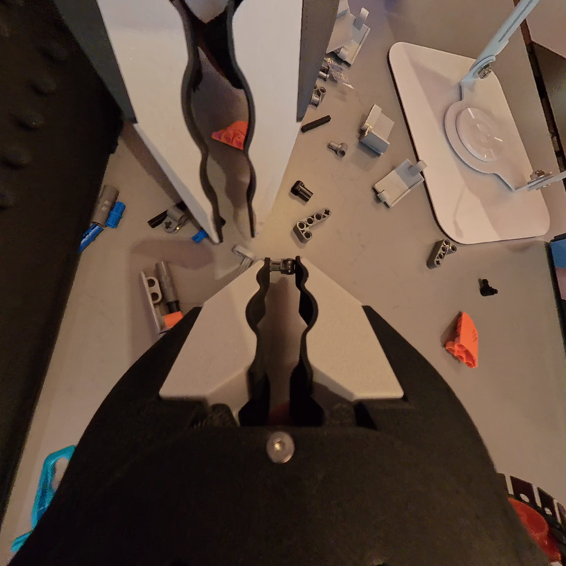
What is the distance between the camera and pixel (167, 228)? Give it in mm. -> I'd estimate 144 millimetres.
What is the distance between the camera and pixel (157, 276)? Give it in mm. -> I'd estimate 141 millimetres.
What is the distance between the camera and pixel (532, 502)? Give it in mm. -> I'd estimate 156 millimetres.
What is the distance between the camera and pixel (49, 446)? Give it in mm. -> I'd estimate 112 millimetres.
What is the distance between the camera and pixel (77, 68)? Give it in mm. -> I'd estimate 129 millimetres.
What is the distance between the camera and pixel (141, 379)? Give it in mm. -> I'd estimate 67 millimetres.
